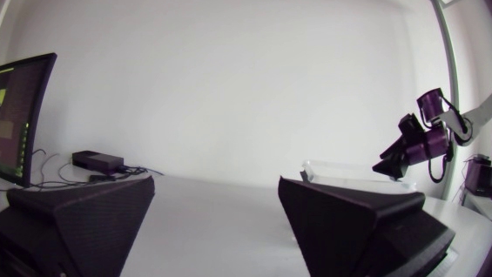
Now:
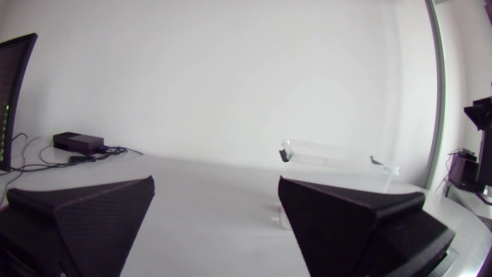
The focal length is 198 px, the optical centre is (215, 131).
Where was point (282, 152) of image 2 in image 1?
[303, 173]
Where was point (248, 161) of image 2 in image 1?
[268, 181]
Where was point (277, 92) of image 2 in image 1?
[296, 112]
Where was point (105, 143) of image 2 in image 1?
[125, 163]
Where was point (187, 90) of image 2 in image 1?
[207, 111]
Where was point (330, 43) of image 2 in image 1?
[345, 59]
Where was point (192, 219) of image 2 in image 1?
[214, 240]
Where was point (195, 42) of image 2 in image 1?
[214, 63]
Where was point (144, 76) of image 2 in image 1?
[164, 97]
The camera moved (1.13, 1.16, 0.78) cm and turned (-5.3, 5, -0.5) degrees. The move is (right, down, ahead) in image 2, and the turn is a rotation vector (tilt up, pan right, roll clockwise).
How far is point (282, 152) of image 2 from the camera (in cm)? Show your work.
In image 1: (303, 173)
Lens distortion: too large to triangulate
Depth ~ 43.7 cm
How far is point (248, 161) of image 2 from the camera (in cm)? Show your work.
In image 1: (268, 181)
Lens distortion: small
Corrected for the turn = (268, 181) rotated by (5.3, -5, 0.5) degrees = (249, 162)
Parallax in x = 249 - 248 = 1 px, too small to triangulate
Depth ~ 81.0 cm
